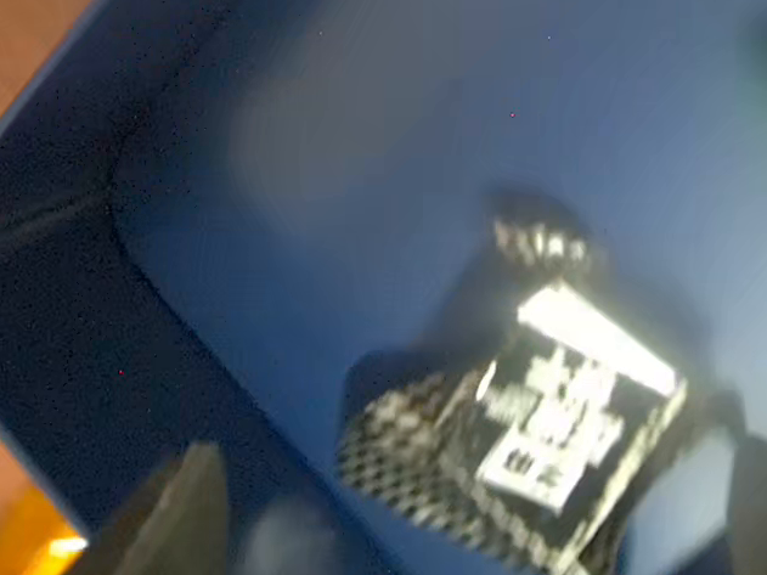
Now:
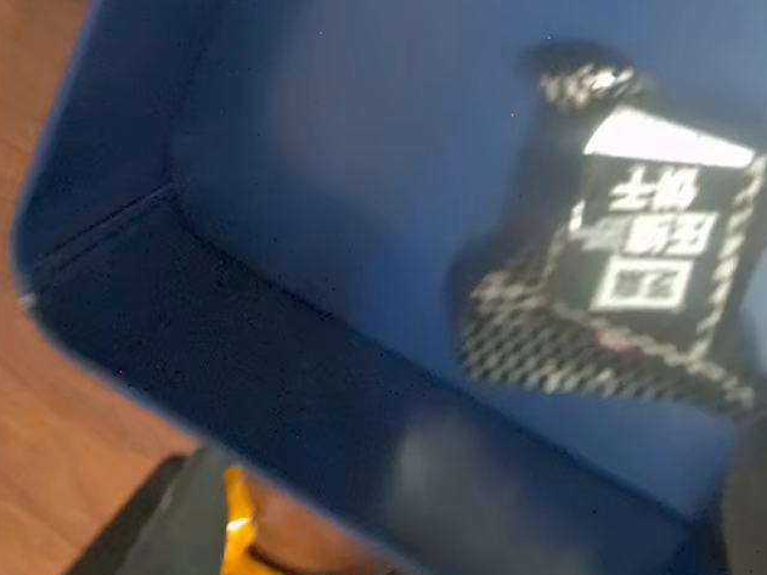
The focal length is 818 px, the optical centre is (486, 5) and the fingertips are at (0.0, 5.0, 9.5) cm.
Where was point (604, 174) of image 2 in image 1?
[527, 343]
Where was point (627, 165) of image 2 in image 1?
[550, 345]
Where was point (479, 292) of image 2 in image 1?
[374, 408]
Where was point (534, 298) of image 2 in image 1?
[424, 435]
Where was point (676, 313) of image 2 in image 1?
[556, 513]
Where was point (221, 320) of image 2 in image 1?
[113, 351]
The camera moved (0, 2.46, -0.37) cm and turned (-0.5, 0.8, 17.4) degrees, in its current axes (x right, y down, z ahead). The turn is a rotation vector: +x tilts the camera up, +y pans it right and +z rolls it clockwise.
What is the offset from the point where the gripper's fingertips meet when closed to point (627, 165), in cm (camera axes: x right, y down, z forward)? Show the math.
Same point in image 1: (550, 345)
Lens distortion: small, but non-square pixels can throw off triangulation
Estimated depth ≈ 16.9 cm
Right of the camera ≈ 2.9 cm
Down from the camera ≈ 3.1 cm
Offset = (right, down, depth) - fingertips = (2.9, 3.1, 16.9) - (0.0, 5.0, 9.5) = (2.9, -1.9, 7.4) cm
Between the fingers? no
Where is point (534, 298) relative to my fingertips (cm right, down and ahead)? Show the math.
Same point in image 1: (424, 435)
Lens distortion: small
With the camera's turn undone = (424, 435) rotated by (0.5, -0.8, -17.4) degrees = (543, 427)
Shift in y = 427 - 298 = 129 px
Pixels from centre = 427 - 5 = 422 px
Depth = (focal length · move down - pixels from centre · move ahead) / shift = (818 · 2.46 - 422 · (-0.37)) / 129 = (2012.28 - (-156.14)) / 129 = 2168.42 / 129 = 16.8 cm
Right of the camera ≈ 1.0 cm
Down from the camera ≈ 5.6 cm
Offset = (right, down, depth) - fingertips = (1.0, 5.6, 16.8) - (0.0, 5.0, 9.5) = (1.0, 0.6, 7.3) cm
Between the fingers? no
